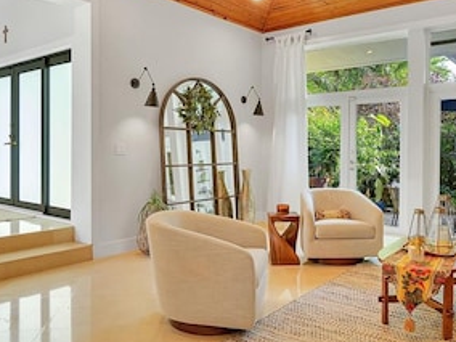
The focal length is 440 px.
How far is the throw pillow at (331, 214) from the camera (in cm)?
450.8
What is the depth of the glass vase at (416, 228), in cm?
311.3
